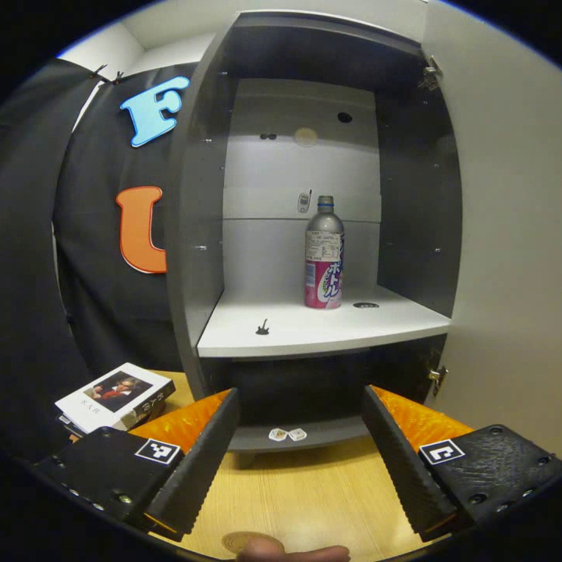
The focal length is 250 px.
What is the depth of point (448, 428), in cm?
8.6
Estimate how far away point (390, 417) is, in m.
0.10
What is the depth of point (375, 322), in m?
0.32
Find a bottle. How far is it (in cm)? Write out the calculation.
Location: (323, 253)
Endpoints: (304, 252), (343, 252)
Apparent size = 343 − 304 = 39 px
Real size ≈ 6.0 cm
Depth = focal length × real size ÷ apparent size = 250 × 6.0 ÷ 39 = 38.5 cm
